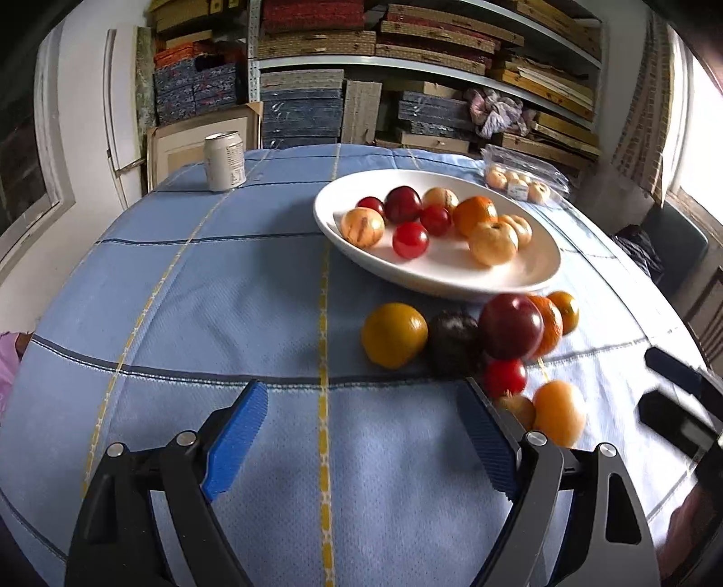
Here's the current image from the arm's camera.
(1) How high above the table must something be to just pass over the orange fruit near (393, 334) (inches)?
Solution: approximately 1.4 inches
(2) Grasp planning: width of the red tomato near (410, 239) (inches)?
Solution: approximately 1.2 inches
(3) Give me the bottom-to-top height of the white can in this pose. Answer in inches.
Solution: approximately 3.3 inches
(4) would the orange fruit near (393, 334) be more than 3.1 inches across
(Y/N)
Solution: N
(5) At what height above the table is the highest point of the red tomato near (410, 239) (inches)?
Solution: approximately 1.4 inches
